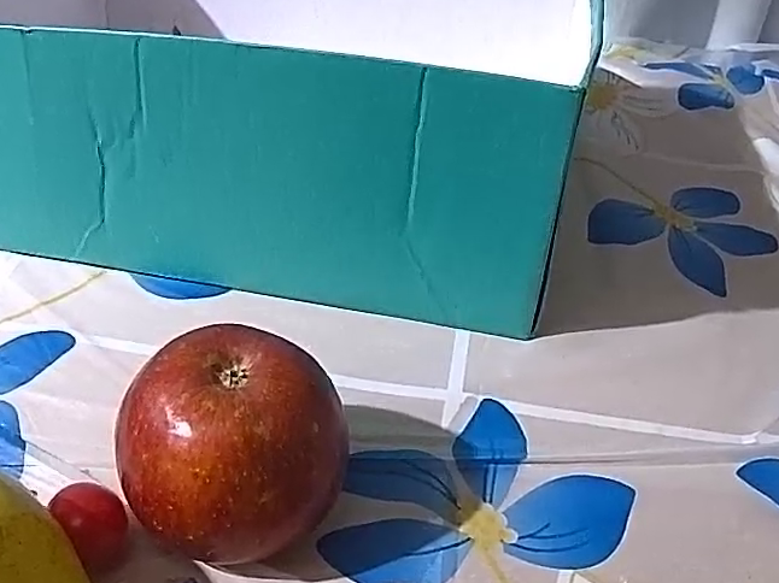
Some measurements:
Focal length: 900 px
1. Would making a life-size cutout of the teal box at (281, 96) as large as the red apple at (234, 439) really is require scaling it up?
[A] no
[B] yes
A
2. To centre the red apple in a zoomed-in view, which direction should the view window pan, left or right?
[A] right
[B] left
B
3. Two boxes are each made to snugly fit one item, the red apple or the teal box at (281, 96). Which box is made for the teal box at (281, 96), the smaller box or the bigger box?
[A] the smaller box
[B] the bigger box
B
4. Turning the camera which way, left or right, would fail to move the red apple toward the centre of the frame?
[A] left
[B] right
B
